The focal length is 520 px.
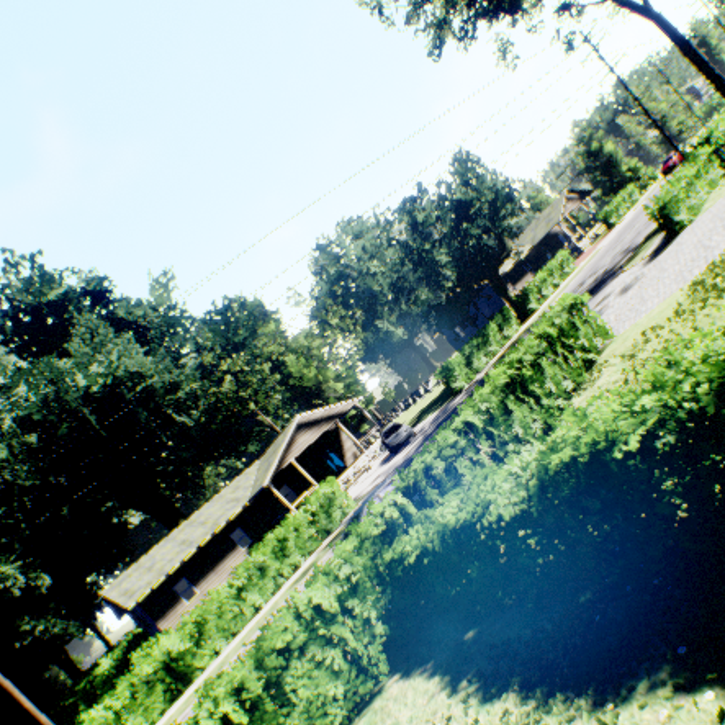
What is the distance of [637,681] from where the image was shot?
13.9 feet

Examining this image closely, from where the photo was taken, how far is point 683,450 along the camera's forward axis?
4297 millimetres

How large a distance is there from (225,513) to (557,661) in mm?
37681

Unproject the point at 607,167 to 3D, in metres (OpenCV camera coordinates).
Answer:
(30.07, -23.41, 62.94)

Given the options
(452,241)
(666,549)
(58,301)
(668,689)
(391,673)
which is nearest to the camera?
(668,689)

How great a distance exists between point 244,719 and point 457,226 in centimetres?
3670

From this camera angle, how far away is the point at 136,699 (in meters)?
21.4

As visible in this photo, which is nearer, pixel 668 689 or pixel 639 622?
pixel 668 689

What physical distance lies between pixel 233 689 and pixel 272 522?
3476 cm

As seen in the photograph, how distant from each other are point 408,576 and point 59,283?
62.6 metres

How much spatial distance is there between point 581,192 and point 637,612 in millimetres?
66695

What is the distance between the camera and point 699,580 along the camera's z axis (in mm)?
4564

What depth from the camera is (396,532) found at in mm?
9536

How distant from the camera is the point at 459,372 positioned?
3532 centimetres

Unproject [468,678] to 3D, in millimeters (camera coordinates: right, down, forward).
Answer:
(1412, 4176, 6427)

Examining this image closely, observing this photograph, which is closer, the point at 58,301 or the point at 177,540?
the point at 177,540

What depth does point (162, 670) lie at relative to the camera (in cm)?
2132

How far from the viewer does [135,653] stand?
29498 millimetres

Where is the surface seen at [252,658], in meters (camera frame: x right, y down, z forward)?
(-1.62, 4.48, 7.73)

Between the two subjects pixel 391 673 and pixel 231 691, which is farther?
pixel 391 673

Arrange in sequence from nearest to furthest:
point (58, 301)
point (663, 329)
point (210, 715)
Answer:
point (210, 715) < point (663, 329) < point (58, 301)

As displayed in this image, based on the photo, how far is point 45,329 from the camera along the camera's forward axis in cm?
6293

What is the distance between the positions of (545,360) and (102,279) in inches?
2318
